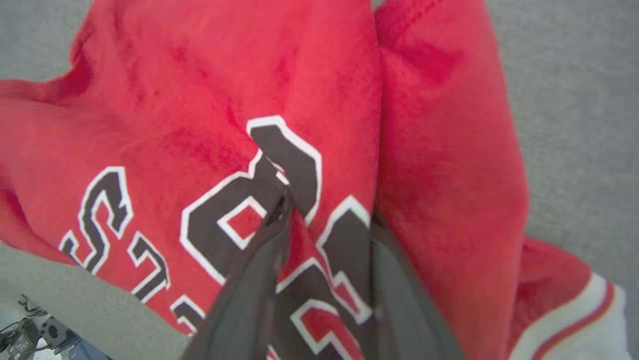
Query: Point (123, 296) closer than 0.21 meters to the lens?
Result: yes
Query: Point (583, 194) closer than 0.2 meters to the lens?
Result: yes
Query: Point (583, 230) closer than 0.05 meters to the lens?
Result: no
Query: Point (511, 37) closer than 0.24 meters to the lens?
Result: yes
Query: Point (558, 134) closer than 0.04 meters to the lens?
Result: no
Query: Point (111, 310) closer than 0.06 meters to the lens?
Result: no
